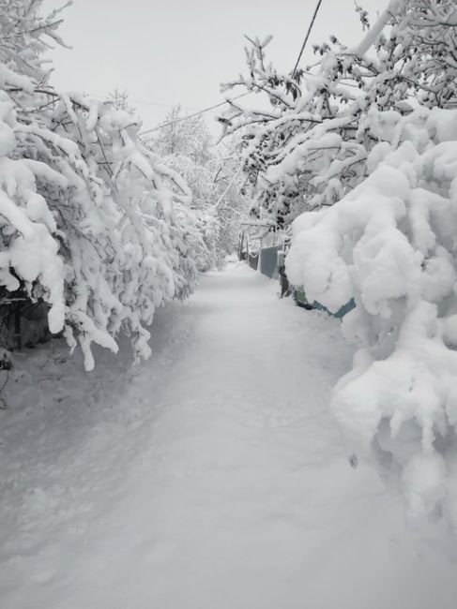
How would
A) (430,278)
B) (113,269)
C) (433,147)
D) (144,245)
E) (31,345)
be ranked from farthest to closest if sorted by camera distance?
(31,345), (113,269), (144,245), (433,147), (430,278)

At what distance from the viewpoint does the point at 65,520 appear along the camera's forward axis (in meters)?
3.69

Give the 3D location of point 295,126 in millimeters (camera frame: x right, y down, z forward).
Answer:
(819, -2196, 4906)

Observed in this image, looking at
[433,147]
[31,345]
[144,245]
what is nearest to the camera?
[433,147]

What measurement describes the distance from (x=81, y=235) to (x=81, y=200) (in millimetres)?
774

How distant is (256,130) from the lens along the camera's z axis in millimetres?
4773

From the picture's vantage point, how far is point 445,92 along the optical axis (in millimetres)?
4082

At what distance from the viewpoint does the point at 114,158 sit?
373 cm

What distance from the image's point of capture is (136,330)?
531 centimetres

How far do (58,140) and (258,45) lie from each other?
2.91 m

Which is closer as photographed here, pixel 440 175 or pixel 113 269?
pixel 440 175

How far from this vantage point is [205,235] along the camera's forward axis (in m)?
17.0

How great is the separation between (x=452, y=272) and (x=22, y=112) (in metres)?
3.71

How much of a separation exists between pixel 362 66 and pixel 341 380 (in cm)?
408

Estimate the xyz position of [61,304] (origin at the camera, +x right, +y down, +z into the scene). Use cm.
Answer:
(-110, 0, 263)

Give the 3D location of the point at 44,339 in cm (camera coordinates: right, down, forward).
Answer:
(-357, 68, 775)

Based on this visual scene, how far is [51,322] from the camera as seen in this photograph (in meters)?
2.61

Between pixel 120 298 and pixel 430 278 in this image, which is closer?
pixel 430 278

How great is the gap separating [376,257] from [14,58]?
5.42 m

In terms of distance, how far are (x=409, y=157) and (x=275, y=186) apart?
298 cm

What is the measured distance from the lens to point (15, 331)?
694 centimetres

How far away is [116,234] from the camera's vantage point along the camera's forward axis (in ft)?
13.6

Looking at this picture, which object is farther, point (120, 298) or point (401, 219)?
point (120, 298)
